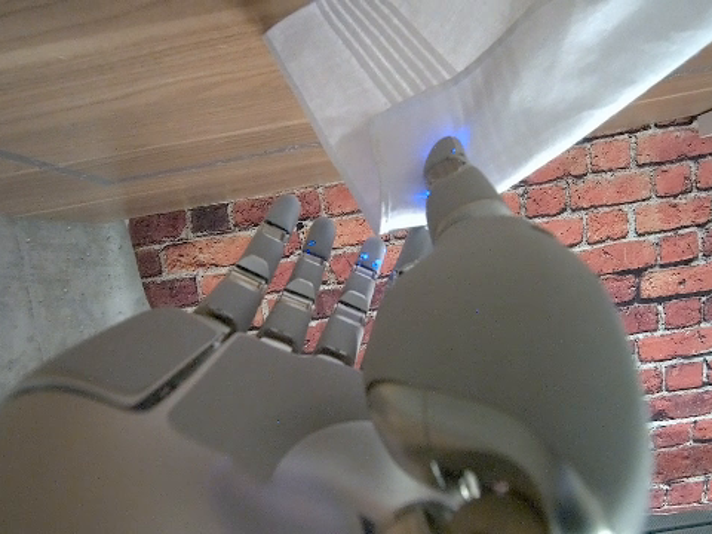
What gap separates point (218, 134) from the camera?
37.6 centimetres

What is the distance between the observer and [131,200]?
58.3 cm

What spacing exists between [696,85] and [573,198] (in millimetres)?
252

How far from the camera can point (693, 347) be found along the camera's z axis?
74.5 cm

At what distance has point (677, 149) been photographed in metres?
0.721

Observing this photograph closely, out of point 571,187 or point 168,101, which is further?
point 571,187

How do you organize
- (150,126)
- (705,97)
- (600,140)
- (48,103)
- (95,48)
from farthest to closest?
(600,140)
(705,97)
(150,126)
(48,103)
(95,48)

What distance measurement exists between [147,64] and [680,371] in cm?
109.0

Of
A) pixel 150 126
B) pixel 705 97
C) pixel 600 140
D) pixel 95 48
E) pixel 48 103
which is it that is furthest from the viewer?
pixel 600 140

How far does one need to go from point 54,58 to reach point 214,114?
0.126m

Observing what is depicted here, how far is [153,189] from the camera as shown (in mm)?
543

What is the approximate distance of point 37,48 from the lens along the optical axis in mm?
208

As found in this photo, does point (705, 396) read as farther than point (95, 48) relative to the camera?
Yes

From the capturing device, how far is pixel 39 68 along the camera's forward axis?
8.87 inches

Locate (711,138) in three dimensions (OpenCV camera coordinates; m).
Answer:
(0.776, -0.258, 0.725)

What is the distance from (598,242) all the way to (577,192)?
0.114 meters

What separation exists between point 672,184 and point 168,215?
1.105 meters

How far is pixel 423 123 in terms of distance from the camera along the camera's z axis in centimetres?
13.0

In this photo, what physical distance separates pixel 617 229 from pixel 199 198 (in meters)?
0.888

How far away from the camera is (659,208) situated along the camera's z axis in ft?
2.387

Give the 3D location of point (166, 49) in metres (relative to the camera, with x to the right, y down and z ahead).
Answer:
(-0.128, -0.136, 0.229)

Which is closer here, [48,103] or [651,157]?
[48,103]

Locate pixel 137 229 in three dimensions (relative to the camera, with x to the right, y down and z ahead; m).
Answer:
(-0.479, -0.075, 0.727)
